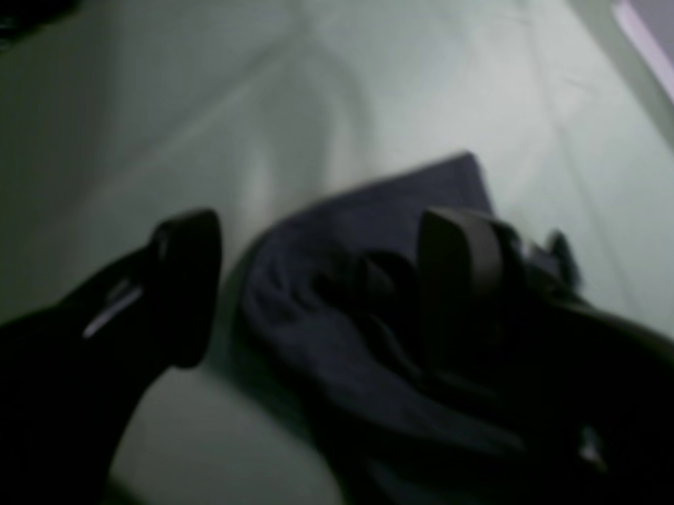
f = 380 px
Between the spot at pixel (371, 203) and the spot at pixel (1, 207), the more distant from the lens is the spot at pixel (371, 203).
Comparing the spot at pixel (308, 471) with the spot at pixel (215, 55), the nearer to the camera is the spot at pixel (308, 471).
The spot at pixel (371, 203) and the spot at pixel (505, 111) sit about 7.8 inches from each other.
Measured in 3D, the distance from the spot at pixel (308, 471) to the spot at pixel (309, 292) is 4.5 inches.
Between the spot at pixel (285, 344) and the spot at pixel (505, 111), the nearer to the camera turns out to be the spot at pixel (285, 344).
